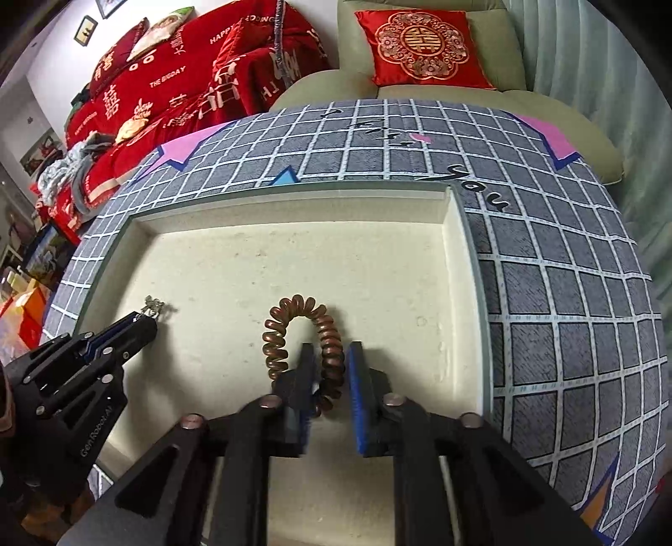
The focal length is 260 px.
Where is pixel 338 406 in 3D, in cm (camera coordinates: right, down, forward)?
(0.5, 5.9, 11.9)

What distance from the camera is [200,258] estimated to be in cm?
18.7

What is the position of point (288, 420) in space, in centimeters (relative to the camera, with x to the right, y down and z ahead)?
(-1.2, 3.9, 6.9)

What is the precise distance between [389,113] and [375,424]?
331 millimetres

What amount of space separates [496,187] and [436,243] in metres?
0.096

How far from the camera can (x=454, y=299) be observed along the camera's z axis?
13.3 centimetres

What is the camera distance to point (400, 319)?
13.8 centimetres

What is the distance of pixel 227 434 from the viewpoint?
0.206 feet

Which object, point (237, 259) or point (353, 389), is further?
point (237, 259)

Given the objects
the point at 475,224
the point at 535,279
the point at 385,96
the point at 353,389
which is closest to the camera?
the point at 353,389

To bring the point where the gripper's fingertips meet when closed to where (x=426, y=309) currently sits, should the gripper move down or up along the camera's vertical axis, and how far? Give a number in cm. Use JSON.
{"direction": "up", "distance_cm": 2.4}

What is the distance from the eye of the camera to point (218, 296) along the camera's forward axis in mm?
165

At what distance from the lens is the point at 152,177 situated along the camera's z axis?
31.5cm

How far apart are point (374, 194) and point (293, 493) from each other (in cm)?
17.9

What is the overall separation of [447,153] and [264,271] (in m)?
0.203

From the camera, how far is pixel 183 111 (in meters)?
0.787

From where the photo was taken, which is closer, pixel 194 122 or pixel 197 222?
pixel 197 222

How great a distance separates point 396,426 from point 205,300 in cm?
14.8

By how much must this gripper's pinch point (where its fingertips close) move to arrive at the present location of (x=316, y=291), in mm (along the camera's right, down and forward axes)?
(-9, -34, 26)

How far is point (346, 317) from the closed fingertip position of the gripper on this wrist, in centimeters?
2.6

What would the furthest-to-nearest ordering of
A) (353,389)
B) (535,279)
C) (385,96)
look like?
1. (385,96)
2. (535,279)
3. (353,389)

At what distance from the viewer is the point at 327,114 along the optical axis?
0.290m

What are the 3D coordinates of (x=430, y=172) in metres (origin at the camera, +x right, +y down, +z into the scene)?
(0.088, -0.100, 0.197)

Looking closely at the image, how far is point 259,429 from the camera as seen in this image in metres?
0.061

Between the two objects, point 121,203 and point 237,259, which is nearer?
point 237,259

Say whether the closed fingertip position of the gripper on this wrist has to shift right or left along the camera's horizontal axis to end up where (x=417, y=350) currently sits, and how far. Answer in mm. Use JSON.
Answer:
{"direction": "right", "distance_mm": 45}

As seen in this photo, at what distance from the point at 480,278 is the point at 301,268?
0.106m
